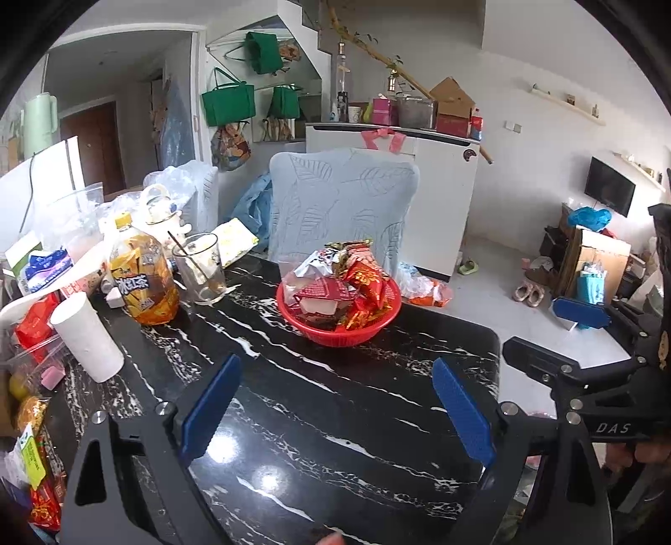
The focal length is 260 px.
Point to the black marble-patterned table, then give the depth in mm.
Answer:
(293, 403), 281 mm

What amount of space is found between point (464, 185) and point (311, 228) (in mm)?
1126

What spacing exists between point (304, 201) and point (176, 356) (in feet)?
1.781

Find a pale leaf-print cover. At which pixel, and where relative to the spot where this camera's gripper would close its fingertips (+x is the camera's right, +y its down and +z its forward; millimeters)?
(342,201), offset (20, -258, 548)

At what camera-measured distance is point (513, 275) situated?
1842 mm

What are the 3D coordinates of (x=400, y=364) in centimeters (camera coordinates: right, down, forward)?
(8.9, 10.9, 32.8)

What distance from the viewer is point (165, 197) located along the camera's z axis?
47.4 centimetres

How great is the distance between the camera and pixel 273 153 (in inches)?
82.77

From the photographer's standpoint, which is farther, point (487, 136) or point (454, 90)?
point (487, 136)

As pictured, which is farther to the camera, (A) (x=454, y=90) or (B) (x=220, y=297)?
(A) (x=454, y=90)

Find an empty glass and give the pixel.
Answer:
[201,268]

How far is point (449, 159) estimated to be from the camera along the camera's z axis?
50.46 inches

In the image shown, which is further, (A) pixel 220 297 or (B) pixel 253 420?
(A) pixel 220 297

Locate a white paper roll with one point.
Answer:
[85,336]

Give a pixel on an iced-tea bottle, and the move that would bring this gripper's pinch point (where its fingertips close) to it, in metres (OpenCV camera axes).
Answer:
(142,281), offset (-0.294, -0.038, 0.185)

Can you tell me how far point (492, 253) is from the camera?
212.8 cm

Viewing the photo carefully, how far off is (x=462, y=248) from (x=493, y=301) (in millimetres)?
704

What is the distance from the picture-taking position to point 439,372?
103 millimetres

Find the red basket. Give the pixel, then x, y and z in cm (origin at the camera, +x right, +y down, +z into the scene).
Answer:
(338,321), at (0.5, 4.8, 33.0)

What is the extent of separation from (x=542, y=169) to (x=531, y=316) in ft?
4.890

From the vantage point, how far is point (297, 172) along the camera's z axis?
2.292 ft

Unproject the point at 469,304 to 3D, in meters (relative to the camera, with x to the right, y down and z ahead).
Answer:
(0.899, 0.138, 1.548)

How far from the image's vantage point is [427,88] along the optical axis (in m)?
1.822
